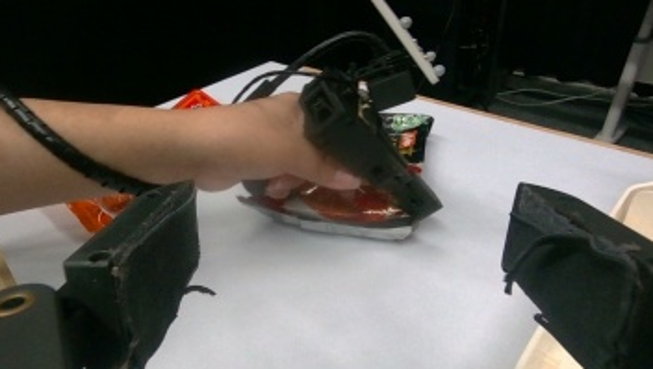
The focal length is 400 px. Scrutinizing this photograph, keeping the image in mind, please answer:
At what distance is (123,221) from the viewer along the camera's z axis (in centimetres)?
7.4

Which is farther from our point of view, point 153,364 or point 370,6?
point 370,6

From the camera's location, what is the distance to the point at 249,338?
271 millimetres

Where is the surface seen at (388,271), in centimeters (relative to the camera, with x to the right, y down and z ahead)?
(4.8, 6.7, 31.3)

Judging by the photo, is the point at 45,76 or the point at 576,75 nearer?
the point at 45,76

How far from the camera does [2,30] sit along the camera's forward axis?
3.094 ft

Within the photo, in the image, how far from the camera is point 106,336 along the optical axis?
0.07 metres

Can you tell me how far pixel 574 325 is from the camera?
77 millimetres

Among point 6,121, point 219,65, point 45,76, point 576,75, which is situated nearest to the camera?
point 6,121

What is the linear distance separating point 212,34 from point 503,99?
4.663 ft

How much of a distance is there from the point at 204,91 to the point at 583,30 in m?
1.96

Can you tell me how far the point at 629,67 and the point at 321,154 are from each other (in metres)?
1.62

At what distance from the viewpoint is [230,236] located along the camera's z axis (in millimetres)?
359

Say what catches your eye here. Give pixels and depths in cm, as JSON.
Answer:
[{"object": "packet", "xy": [340, 208], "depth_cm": 33.0}]

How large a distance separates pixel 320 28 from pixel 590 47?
4.291 feet

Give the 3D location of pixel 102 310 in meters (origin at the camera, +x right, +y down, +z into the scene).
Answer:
(-0.036, 0.021, 0.064)

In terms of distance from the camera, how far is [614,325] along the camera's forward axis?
68 millimetres

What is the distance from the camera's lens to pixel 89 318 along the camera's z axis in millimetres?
64
